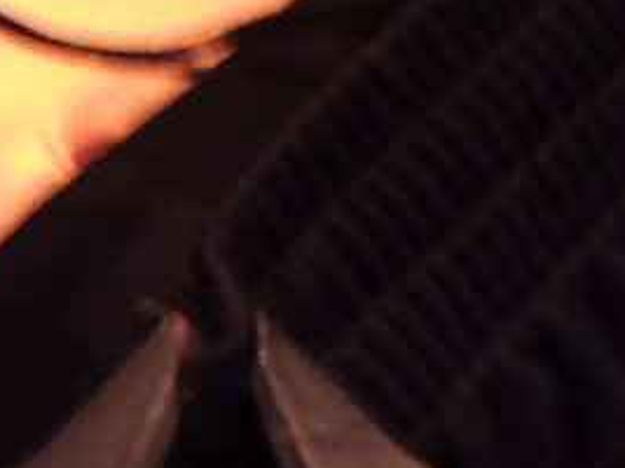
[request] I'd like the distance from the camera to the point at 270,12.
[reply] Its depth is about 361mm.
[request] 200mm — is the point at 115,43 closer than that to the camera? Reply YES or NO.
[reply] NO
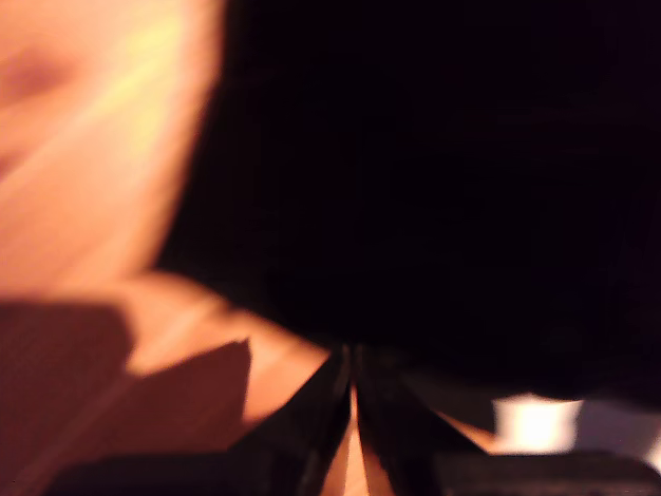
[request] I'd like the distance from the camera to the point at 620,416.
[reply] Its depth is about 262mm.
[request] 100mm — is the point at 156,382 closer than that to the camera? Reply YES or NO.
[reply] NO
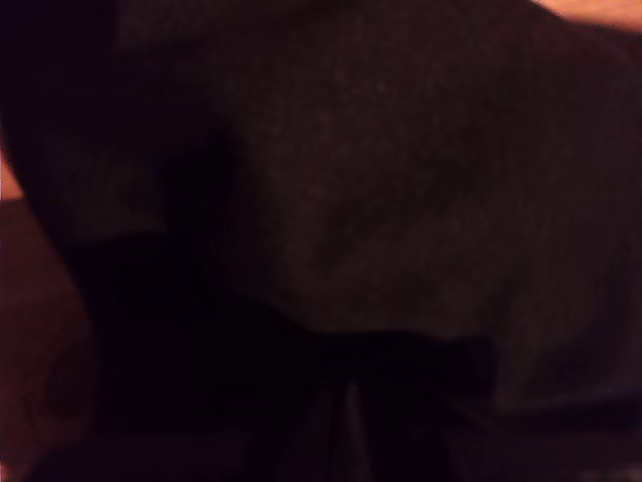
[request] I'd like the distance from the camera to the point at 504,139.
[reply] Its depth is about 125mm.
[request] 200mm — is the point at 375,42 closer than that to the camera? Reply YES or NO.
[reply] YES
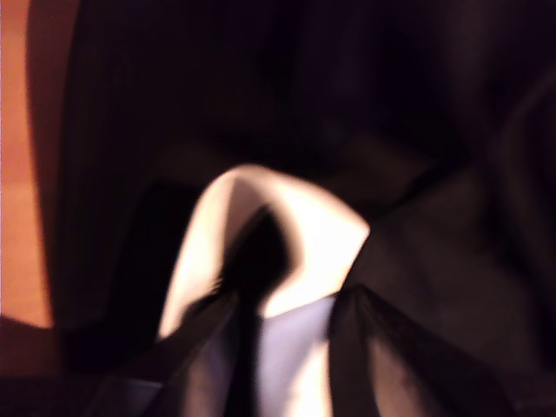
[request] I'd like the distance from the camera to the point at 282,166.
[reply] Its depth is about 158mm.
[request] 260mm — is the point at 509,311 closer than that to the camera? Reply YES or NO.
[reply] YES
